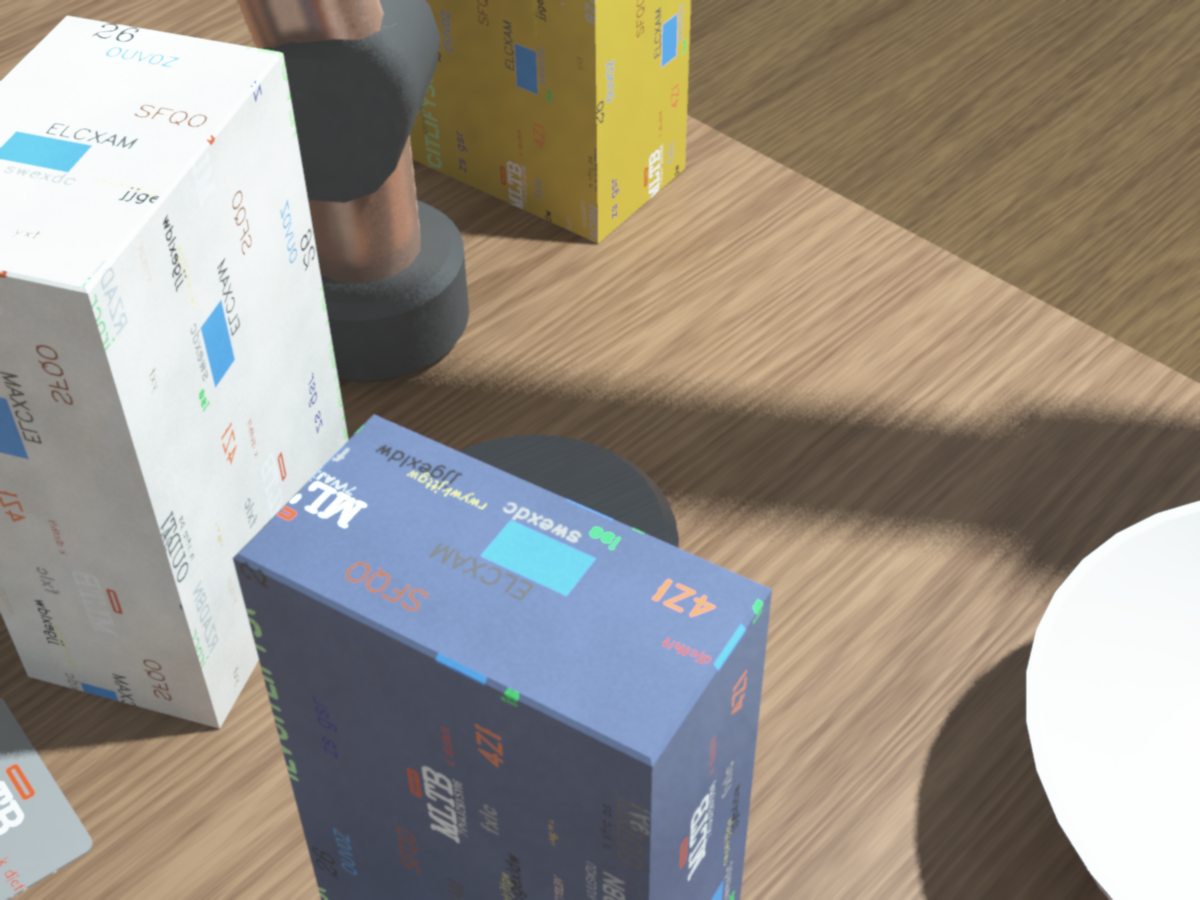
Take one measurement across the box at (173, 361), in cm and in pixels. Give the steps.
Actual size ≈ 18.6 cm
Edges: (173, 715), (174, 35)
Size in the image = √((174 − 173)² + (715 − 35)²) = 680 px
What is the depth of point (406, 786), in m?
0.29
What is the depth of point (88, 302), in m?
0.35
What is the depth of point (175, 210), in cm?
37.7
